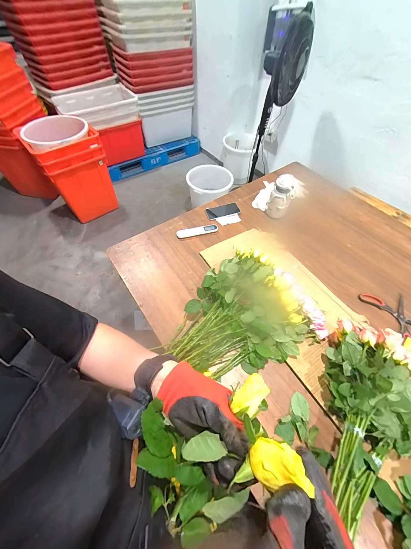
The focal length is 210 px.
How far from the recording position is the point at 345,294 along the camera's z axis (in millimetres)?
787

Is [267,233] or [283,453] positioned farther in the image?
[267,233]

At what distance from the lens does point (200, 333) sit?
0.627 m

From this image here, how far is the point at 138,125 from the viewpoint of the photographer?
203.2 cm

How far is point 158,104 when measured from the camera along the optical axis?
223.6 cm

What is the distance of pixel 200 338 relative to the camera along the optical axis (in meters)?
0.622

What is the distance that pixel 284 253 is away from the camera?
0.865 meters

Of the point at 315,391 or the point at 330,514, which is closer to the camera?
the point at 330,514

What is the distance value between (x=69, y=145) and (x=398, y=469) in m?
2.258

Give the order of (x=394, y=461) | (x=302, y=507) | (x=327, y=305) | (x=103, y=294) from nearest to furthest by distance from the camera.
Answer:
(x=302, y=507), (x=394, y=461), (x=327, y=305), (x=103, y=294)

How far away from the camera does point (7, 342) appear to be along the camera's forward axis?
20.3 cm

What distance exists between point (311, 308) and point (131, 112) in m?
2.374

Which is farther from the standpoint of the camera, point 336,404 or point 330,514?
point 336,404

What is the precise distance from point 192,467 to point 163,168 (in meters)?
2.616

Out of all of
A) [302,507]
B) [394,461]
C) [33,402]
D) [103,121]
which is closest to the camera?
[302,507]

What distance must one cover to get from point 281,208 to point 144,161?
1869 millimetres

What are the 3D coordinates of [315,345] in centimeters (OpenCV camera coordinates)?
(34.0, 21.9, 65.7)

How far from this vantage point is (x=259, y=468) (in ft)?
0.569

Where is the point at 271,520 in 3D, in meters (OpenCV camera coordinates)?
(0.046, 0.170, 0.147)

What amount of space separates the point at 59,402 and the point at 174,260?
62.5cm

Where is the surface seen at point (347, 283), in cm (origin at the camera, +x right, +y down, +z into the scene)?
(54.2, 3.4, 80.9)

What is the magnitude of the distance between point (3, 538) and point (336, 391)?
605 millimetres

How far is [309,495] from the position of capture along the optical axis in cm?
15.3
